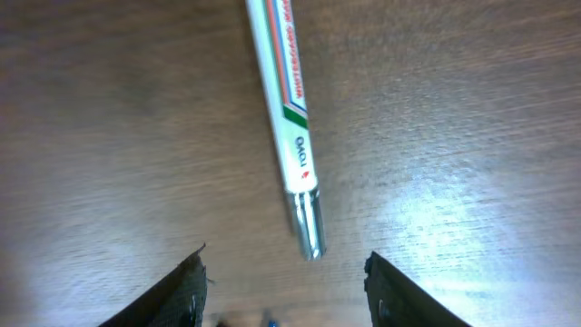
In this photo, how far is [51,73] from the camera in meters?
0.133

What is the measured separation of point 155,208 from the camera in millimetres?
159

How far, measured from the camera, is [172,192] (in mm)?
155

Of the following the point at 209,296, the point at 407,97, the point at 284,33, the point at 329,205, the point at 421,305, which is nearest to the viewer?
the point at 421,305

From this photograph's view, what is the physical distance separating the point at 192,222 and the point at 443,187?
133 millimetres

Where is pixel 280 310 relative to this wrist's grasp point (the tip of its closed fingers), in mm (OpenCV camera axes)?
(-4, 58, 90)

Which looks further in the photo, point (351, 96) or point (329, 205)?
point (329, 205)

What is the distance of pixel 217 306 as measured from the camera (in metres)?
0.185

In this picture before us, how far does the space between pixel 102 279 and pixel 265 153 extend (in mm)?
133

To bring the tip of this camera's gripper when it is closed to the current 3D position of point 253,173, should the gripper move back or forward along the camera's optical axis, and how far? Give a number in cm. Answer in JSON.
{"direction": "forward", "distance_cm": 5.5}

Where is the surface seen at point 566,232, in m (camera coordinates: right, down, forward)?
(0.150, 0.037, 0.157)

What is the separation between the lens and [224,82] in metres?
0.132

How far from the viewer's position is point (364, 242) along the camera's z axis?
0.536 ft

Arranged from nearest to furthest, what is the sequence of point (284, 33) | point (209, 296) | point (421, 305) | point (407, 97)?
point (421, 305) → point (284, 33) → point (407, 97) → point (209, 296)

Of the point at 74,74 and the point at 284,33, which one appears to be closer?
the point at 284,33

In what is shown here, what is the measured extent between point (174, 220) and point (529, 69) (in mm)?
186

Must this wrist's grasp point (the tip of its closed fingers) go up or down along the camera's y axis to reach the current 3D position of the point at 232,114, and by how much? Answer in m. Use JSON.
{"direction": "up", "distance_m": 0.057}

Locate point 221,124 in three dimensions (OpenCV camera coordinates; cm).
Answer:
(-3.1, -1.8, 14.0)

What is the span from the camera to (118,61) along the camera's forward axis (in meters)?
0.130

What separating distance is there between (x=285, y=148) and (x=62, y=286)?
17.3cm

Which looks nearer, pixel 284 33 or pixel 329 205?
pixel 284 33

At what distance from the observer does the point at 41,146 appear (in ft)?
0.484

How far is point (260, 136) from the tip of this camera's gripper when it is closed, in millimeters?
68

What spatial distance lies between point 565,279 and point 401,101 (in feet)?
0.488

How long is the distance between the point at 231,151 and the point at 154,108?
0.041 m

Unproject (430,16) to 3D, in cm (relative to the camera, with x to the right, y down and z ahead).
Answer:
(5.9, -6.0, 12.0)

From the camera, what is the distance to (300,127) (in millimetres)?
125
